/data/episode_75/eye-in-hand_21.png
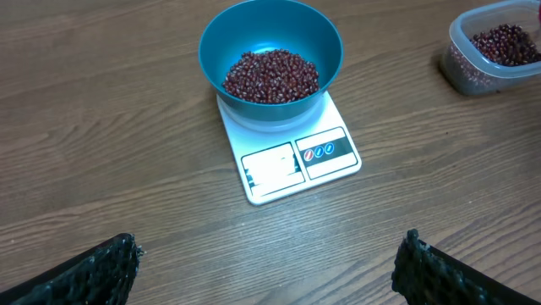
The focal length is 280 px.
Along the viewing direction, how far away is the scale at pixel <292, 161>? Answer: Approx. 0.348 m.
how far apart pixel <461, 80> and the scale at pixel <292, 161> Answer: Approx. 0.281 m.
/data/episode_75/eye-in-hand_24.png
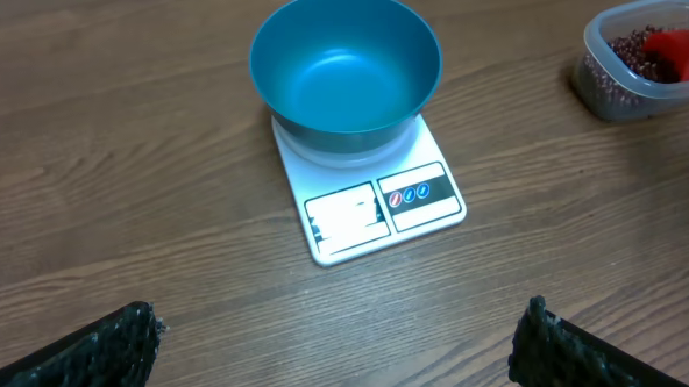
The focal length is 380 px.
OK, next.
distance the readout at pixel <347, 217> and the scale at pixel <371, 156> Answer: Approx. 0.062 m.
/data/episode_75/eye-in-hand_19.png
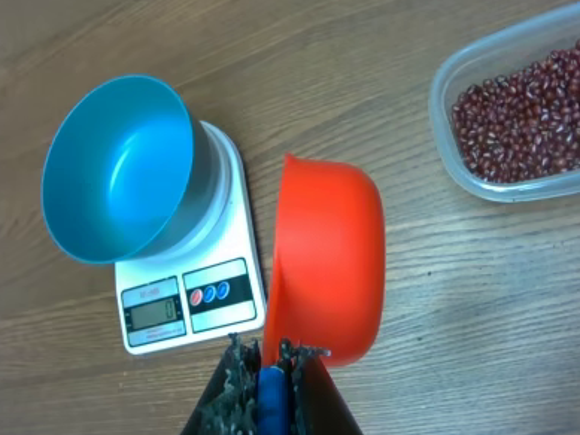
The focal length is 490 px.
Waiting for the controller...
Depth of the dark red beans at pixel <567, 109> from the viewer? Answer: Approx. 0.327 m.
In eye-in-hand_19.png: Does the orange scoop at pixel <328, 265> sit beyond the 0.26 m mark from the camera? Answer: No.
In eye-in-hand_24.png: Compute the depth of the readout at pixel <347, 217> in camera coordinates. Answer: Approx. 0.350 m.
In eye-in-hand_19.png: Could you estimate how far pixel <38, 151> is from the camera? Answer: Approx. 0.610 m.
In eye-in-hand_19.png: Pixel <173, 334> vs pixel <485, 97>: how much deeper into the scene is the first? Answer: Approx. 0.094 m.
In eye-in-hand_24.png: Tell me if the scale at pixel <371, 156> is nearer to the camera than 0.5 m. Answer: Yes.
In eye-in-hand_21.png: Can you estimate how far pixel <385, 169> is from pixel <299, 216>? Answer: Approx. 0.133 m.
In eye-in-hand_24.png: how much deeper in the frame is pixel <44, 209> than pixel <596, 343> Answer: Approx. 0.295 m.
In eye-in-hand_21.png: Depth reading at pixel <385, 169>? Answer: Approx. 0.365 m.
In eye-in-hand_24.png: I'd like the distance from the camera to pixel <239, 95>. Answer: Approx. 0.435 m.
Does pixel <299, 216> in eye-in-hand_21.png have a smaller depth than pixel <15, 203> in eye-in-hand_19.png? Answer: Yes.
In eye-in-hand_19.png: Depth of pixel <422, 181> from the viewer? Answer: Approx. 0.404 m.
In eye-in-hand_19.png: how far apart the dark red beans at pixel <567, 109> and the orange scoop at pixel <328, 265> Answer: Approx. 0.293 m.
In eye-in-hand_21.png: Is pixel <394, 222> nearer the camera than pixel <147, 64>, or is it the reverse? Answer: Pixel <394, 222>.
